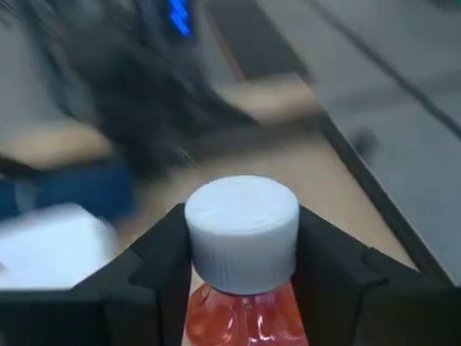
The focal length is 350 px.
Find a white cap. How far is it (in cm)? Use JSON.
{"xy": [241, 209], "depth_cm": 9.1}
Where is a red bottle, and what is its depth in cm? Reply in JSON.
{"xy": [244, 324], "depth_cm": 9.1}
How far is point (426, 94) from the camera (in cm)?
206.9
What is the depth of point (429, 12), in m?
2.730
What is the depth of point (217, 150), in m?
0.672
